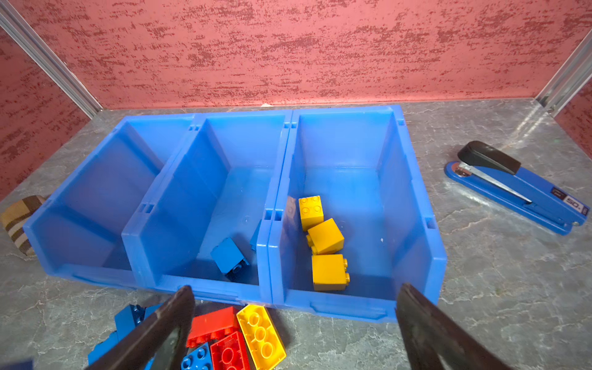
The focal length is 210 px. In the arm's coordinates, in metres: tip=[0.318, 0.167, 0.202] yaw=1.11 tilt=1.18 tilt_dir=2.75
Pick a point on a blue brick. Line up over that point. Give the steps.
Blue brick: at (228, 256)
Going straight down, the gripper lands at: (318, 344)
Gap right in the picture: about -0.110 m
Gap up in the picture: about 0.085 m
Picture right, in the arm's axes = (cos(yaw), sin(yaw)) = (cos(1.11), sin(1.11)) = (0.445, 0.896)
Picture up, in the arm's axes = (-sin(yaw), cos(yaw)) = (-0.896, 0.445)
Move = gap right * picture right + gap up * picture up = -0.110 * (0.445, 0.896) + 0.085 * (-0.896, 0.445) = (-0.125, -0.061) m
Target = tip + move = (0.318, 0.167) + (-0.125, -0.061) = (0.193, 0.106) m
Distance to move = sqrt((-0.125)^2 + (-0.061)^2) = 0.139 m
Lined up before moving (within 0.02 m)? 0.139 >= 0.02, so no
